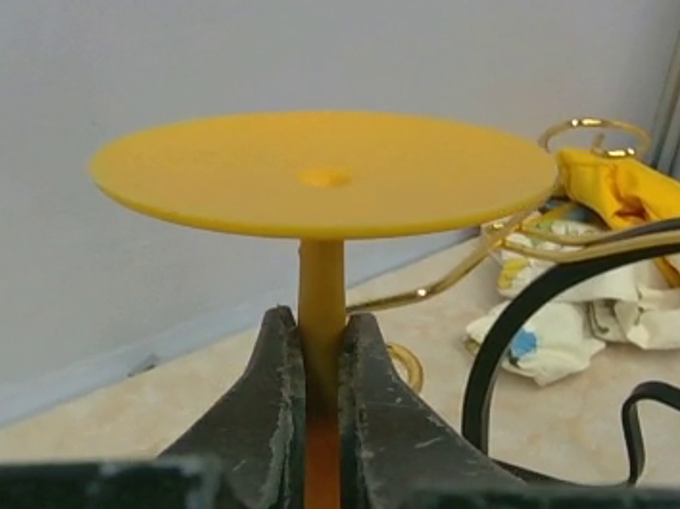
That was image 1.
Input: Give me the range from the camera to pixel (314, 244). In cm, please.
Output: Pixel (314, 244) sits about 12.4 centimetres away.
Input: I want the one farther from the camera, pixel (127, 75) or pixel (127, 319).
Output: It's pixel (127, 319).
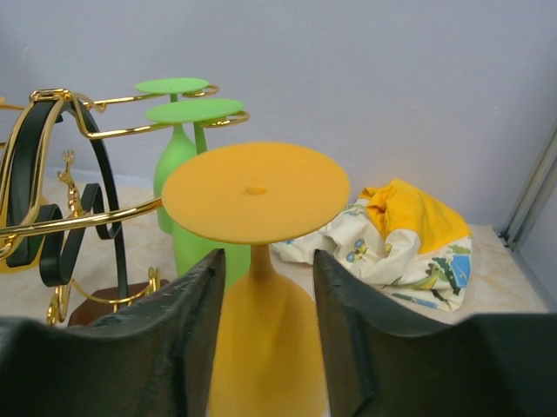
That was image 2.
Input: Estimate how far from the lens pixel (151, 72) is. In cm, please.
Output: Roughly 61.3 centimetres from the viewpoint.
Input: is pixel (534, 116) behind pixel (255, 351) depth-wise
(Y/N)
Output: Y
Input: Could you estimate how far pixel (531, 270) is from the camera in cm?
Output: It's 57.1 centimetres away.
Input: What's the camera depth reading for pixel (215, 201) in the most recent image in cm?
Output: Approximately 12.6 centimetres.
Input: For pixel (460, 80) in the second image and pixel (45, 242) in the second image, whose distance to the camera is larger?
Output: Pixel (460, 80) in the second image is farther.
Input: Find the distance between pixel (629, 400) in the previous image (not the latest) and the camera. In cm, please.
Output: Roughly 52.8 centimetres from the viewpoint.
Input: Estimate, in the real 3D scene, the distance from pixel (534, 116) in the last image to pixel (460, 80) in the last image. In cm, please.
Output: Best guess: 13.9 centimetres.
